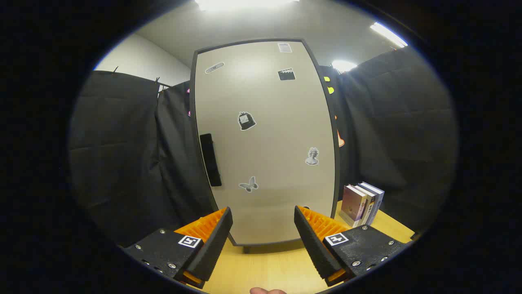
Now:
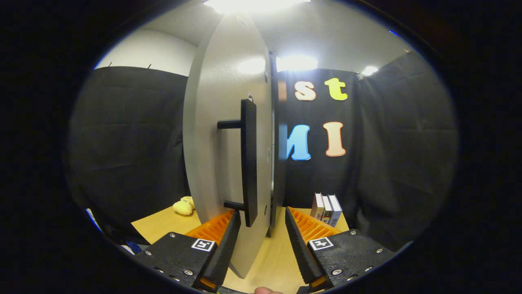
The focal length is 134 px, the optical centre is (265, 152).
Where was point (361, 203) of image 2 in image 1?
hidden
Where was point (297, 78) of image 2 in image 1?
hidden
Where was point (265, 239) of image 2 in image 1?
hidden
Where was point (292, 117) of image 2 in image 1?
hidden
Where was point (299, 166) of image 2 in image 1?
hidden
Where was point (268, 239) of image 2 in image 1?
hidden
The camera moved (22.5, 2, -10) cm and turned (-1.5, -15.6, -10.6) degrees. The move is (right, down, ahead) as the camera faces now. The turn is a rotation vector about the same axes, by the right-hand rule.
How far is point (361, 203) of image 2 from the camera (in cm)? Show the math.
In image 1: hidden, so can't triangulate
Depth by eye ≈ 76.2 cm
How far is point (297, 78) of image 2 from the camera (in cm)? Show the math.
In image 1: hidden, so can't triangulate
Depth by eye ≈ 102.6 cm
